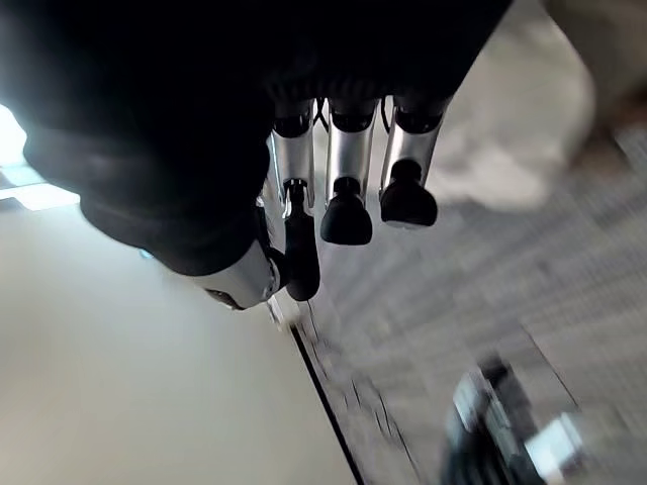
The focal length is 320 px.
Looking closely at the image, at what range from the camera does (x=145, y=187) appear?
61 millimetres

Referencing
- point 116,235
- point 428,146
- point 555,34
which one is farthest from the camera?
point 555,34

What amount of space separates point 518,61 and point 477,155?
79mm

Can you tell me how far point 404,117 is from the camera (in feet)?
0.40

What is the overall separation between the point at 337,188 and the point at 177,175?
0.10m

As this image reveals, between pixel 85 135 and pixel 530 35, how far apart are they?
0.903ft

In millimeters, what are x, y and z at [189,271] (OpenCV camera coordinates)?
(-36, 4, 97)

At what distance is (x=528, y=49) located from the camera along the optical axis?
0.708ft

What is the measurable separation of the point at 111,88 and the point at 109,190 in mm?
20

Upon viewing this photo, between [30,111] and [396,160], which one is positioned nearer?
[30,111]

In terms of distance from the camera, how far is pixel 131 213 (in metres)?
0.07

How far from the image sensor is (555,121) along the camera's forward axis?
0.737ft

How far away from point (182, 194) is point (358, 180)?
0.349ft

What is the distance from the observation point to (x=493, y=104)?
25.1 cm

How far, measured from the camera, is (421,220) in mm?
130

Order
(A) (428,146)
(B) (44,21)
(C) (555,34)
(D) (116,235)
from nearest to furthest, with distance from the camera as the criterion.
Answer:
(B) (44,21) < (D) (116,235) < (A) (428,146) < (C) (555,34)

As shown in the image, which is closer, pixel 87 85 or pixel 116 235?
pixel 87 85

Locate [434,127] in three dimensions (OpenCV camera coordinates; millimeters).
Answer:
(49, -50, 123)

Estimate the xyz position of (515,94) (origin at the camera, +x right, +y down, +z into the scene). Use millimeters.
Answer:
(152, -120, 235)

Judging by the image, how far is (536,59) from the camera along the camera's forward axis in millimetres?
214

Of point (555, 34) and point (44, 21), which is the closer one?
point (44, 21)

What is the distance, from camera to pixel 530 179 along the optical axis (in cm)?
26.5
